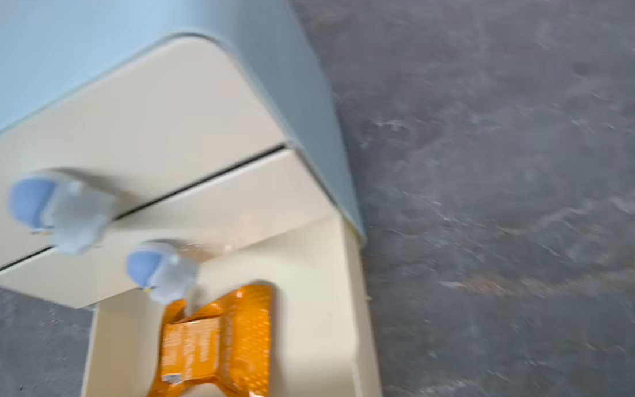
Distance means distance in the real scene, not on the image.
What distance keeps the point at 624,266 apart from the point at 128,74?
228mm

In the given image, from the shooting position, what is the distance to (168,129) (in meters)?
0.144

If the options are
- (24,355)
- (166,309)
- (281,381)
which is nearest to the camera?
(281,381)

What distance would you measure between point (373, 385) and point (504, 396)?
64mm

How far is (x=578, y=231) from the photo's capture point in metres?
0.198

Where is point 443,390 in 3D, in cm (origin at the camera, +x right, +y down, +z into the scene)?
(6.4, 9.2, 19.0)

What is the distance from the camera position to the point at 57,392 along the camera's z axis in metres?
0.291

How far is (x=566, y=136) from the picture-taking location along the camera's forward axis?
8.81 inches

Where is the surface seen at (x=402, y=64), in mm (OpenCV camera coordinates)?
(66, -95, 301)

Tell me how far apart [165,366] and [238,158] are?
0.153m

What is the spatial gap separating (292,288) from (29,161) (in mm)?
149

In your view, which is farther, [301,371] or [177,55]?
[301,371]

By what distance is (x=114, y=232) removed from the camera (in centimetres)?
18.2

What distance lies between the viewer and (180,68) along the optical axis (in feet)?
0.414

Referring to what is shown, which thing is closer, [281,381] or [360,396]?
[360,396]

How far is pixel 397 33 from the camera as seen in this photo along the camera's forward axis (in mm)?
320

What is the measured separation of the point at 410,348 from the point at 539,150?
134mm

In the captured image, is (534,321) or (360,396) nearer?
(360,396)

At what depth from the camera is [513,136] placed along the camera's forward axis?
0.237 meters

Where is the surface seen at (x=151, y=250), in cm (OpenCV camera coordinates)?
(-7.6, 2.3, 18.1)

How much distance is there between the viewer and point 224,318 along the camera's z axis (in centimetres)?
24.2

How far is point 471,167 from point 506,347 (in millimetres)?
103

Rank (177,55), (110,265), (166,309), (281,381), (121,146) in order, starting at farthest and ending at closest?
(166,309) → (281,381) → (110,265) → (121,146) → (177,55)
